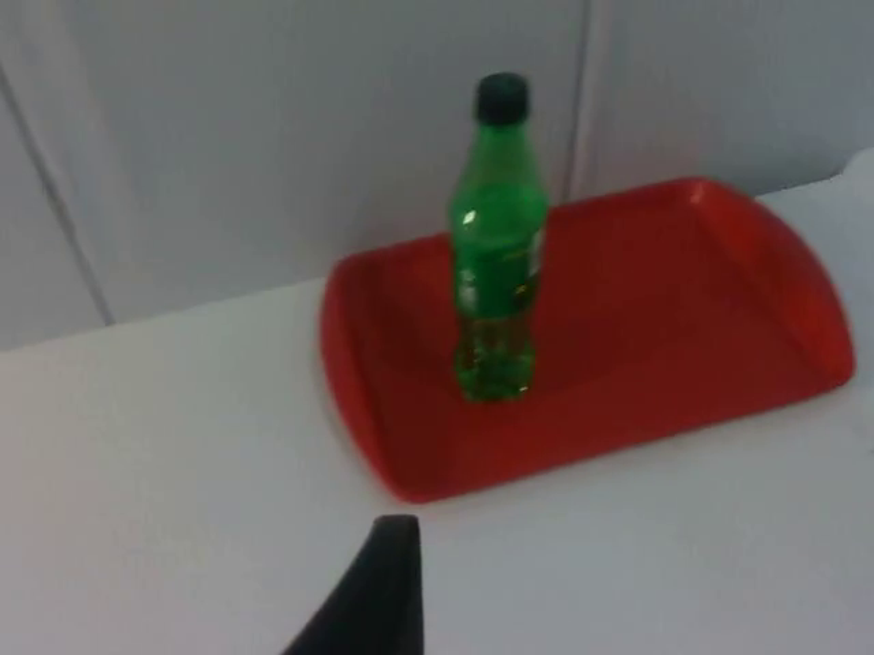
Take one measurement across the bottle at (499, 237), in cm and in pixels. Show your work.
Actual span ≈ 5.5 cm
Edge pixels: (451, 233), (541, 241)
Span in the image = √((541 - 451)² + (241 - 233)²) = 90 px
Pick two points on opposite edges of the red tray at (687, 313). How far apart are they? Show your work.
Actual span ≈ 39.0 cm
Edge pixels: (334, 392), (822, 270)
Span in the image = √((822 - 334)² + (392 - 270)²) = 503 px
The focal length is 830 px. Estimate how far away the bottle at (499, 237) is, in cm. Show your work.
Distance = focal length · actual span / span in the image = 830 · 5.5 / 90 = 50.7 cm
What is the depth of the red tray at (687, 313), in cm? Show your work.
Distance = focal length · actual span / span in the image = 830 · 39.0 / 503 = 64.4 cm
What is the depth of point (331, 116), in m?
0.605
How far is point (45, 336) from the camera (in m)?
0.678
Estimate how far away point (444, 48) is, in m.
0.592
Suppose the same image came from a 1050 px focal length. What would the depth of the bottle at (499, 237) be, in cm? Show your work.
Distance = focal length · actual span / span in the image = 1050 · 5.5 / 90 = 64.2 cm
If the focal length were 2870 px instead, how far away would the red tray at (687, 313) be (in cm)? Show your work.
Distance = focal length · actual span / span in the image = 2870 · 39.0 / 503 = 222.5 cm
